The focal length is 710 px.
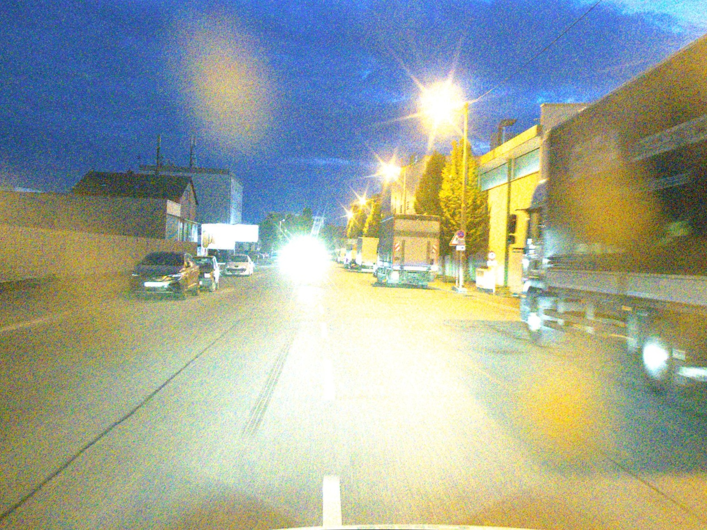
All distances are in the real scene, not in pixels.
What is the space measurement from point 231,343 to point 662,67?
808cm

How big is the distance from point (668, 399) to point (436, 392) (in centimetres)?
265

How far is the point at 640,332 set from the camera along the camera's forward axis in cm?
912

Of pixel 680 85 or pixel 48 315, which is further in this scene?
pixel 48 315

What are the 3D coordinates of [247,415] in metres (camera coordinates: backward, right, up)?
(-7.03, -1.04, -1.40)

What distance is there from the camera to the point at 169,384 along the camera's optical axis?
8.65m

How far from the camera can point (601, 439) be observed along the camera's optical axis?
20.3 feet

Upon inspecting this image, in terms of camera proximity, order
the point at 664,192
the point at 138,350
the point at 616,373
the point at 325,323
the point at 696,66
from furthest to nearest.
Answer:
the point at 325,323, the point at 138,350, the point at 616,373, the point at 664,192, the point at 696,66

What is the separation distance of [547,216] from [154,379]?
8.09m

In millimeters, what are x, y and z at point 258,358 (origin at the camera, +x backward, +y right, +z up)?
(-10888, -1447, -1356)

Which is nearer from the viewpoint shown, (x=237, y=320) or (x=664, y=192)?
(x=664, y=192)

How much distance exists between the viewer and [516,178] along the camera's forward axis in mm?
39035

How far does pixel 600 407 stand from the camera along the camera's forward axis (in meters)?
7.54

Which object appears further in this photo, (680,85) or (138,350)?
(138,350)

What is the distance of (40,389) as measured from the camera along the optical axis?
332 inches

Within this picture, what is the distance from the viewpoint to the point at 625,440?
20.4 ft

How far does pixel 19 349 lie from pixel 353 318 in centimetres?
827

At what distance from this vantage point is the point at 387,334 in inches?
568

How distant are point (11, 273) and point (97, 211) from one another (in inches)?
1647

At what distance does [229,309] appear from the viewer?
20.2 metres

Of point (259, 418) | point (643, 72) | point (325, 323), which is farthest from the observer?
point (325, 323)

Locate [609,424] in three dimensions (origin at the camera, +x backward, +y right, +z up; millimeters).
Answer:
(-6783, 2459, -1456)

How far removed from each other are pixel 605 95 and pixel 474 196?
33.8m
